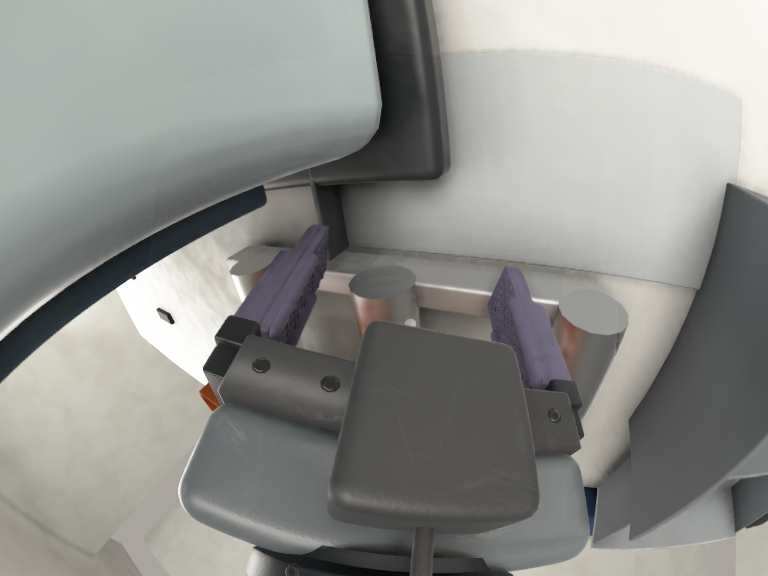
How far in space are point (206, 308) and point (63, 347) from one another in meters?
2.83

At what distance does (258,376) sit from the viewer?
2.56 inches

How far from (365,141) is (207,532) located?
4.41m

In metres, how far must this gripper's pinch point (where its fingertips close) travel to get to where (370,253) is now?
0.08

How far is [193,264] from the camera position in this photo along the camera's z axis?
38.8cm

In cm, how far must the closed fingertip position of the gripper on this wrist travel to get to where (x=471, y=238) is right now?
5.4

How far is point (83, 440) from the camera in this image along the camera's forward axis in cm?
158.3

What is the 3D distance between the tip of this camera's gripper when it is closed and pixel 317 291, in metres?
0.15

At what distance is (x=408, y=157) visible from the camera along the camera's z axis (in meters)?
0.15

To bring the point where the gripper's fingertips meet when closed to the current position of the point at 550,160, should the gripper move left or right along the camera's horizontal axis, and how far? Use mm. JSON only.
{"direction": "right", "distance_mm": 77}

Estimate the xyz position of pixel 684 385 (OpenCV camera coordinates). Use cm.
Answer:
(20.0, 6.5, 11.9)

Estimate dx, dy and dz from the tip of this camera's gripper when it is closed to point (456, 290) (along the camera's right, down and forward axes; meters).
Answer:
(0.027, 0.013, 0.017)

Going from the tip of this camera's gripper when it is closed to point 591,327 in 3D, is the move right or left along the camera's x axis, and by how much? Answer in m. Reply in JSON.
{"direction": "right", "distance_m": 0.088}

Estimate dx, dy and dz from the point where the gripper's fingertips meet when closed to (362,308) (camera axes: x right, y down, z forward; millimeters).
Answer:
(-29, 24, 24)

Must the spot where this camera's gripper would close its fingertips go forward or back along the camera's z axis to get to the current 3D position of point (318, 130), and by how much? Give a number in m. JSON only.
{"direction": "back", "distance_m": 0.065}

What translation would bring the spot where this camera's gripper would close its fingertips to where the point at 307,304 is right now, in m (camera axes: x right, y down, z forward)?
(-0.051, 0.019, -0.024)

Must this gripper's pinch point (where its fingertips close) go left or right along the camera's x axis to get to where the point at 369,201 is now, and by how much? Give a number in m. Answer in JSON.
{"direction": "left", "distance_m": 0.026}

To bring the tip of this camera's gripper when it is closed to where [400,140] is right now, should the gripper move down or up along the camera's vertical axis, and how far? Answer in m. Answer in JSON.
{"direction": "up", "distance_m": 0.068}

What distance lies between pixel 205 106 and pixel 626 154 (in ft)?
0.61

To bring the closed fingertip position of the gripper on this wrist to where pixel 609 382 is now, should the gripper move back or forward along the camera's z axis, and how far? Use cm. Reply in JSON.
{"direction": "forward", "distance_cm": 3.2}
